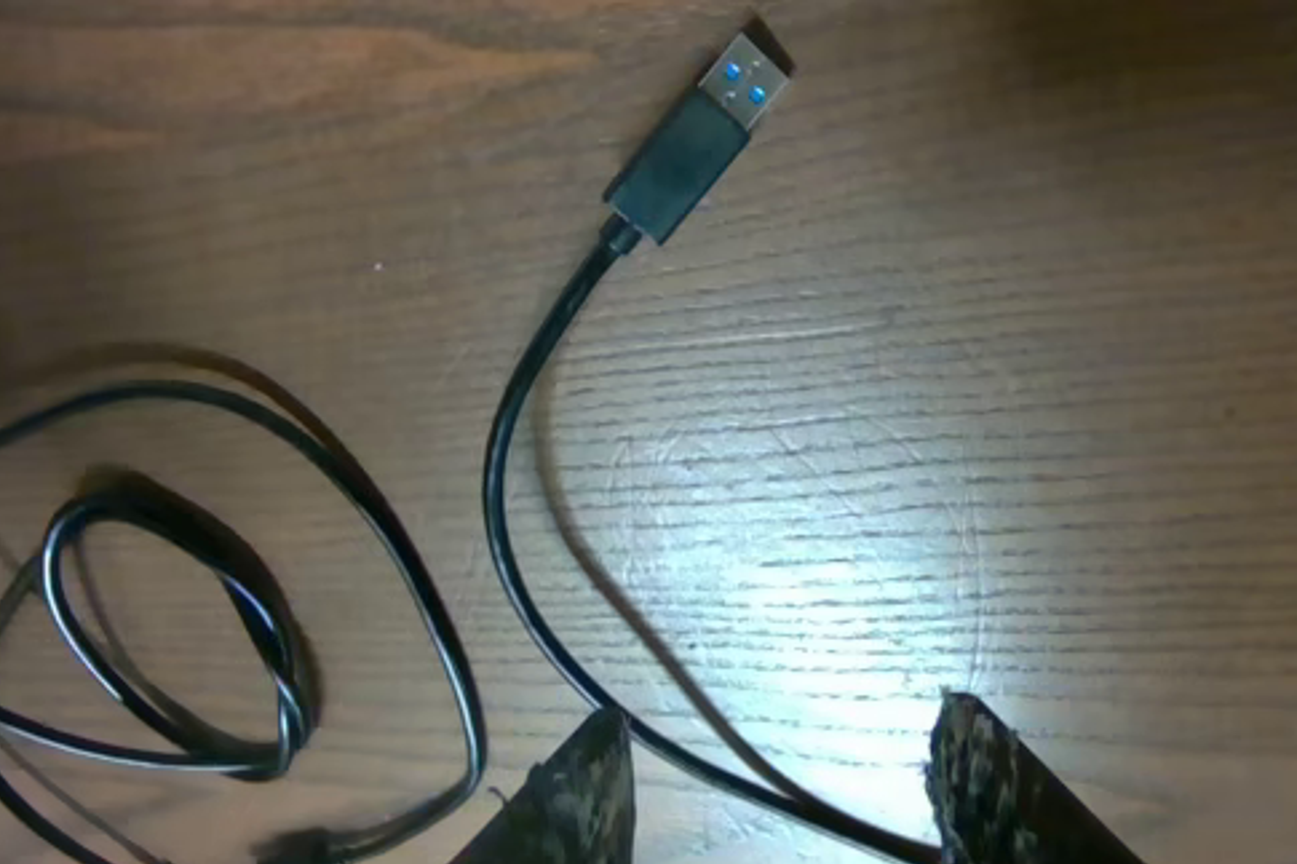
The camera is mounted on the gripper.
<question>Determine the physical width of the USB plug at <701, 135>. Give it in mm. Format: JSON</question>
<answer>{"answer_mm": 14}</answer>
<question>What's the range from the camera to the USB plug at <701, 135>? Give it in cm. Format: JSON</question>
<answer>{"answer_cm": 16}</answer>
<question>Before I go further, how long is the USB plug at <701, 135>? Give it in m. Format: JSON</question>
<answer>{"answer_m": 0.04}</answer>
